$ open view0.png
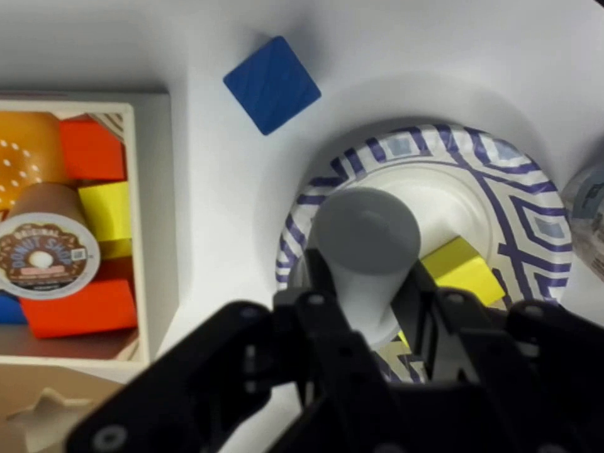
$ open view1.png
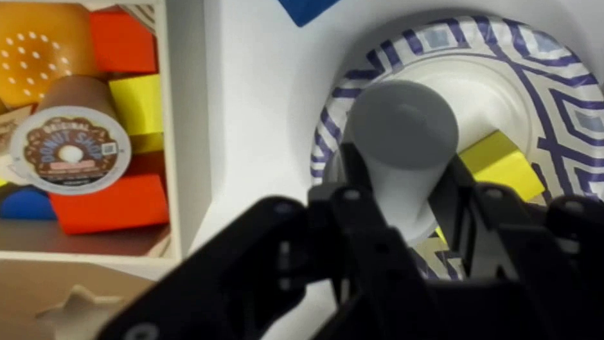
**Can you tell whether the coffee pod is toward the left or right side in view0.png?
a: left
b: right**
a

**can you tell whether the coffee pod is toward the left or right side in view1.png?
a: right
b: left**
b

